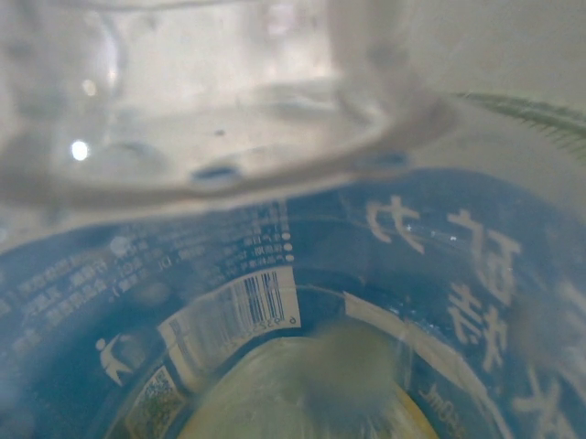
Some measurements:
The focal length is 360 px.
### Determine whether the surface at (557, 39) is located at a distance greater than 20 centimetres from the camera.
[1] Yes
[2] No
1

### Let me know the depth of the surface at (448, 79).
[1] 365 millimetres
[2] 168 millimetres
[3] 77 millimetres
1

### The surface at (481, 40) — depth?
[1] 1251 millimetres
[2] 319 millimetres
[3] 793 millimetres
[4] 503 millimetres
2

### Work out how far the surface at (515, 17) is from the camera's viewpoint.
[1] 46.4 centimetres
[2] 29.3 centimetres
2

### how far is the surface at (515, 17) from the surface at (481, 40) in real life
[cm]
3.1 centimetres.

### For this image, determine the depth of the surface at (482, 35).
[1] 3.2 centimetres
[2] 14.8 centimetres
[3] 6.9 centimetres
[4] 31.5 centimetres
4

